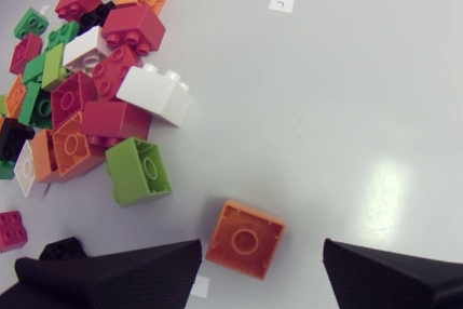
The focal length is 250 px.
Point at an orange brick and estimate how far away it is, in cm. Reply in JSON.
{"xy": [245, 238], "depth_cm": 12.0}
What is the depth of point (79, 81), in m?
0.12
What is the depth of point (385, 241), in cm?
13.9
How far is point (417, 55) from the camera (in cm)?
13.7
